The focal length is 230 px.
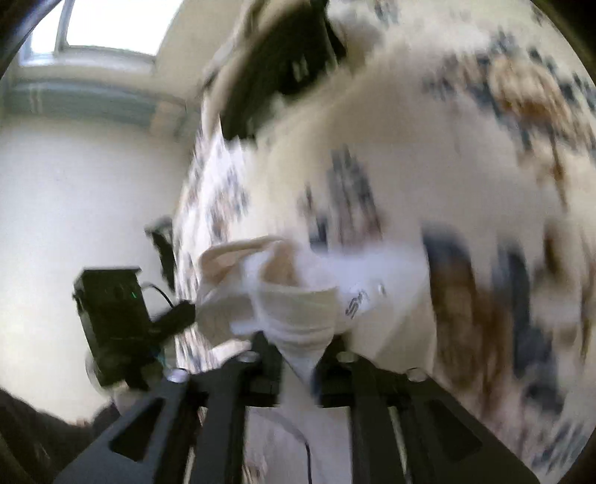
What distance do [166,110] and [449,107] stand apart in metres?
1.894

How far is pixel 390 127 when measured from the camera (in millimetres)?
113

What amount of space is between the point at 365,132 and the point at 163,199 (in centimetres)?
191.7

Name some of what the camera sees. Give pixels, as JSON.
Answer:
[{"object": "pale wall", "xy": [75, 205]}, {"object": "window", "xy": [108, 26]}, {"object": "white garment", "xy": [298, 309]}]

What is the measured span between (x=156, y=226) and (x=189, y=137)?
748 mm

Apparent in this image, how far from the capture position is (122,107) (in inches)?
42.56

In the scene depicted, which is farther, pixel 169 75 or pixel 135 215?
pixel 135 215

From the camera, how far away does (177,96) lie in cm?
119.1

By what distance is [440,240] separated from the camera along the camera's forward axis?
90mm

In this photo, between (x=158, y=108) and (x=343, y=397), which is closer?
(x=343, y=397)

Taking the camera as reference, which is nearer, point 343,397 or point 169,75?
point 343,397

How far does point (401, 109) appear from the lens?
0.107 m

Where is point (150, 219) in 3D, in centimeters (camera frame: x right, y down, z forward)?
(-111.4, -28.3, 156.8)

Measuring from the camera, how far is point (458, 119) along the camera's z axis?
0.257ft

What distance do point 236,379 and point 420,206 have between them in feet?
0.357

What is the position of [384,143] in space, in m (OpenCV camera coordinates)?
(0.055, -0.065, 0.117)

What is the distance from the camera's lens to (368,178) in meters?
0.125

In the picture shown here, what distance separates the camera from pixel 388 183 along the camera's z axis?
0.114 metres
